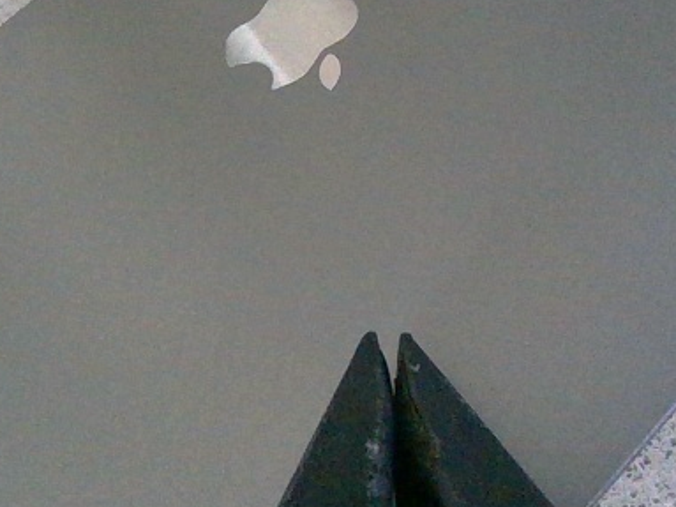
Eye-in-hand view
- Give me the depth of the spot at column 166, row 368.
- 17.2 cm.
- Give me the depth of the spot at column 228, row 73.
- 20.2 cm.
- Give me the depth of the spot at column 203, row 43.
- 20.9 cm.
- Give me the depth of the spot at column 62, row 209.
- 19.3 cm.
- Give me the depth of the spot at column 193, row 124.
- 19.7 cm.
